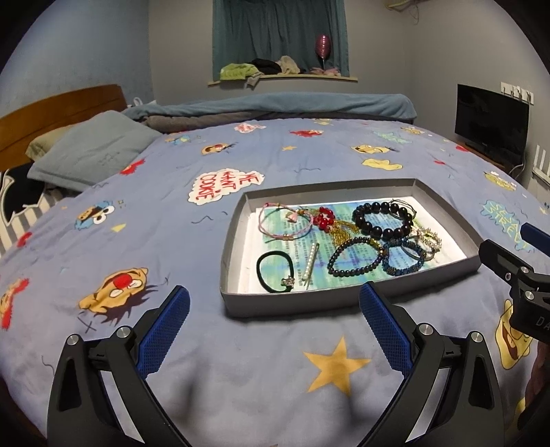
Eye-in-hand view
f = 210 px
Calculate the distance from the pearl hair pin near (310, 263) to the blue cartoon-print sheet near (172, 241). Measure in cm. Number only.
19.4

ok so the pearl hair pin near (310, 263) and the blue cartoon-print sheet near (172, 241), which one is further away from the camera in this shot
blue cartoon-print sheet

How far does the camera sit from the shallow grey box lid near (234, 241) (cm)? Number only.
24.1

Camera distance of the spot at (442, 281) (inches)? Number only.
6.4

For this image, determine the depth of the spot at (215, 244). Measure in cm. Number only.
26.5

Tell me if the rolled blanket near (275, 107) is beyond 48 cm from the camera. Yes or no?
Yes

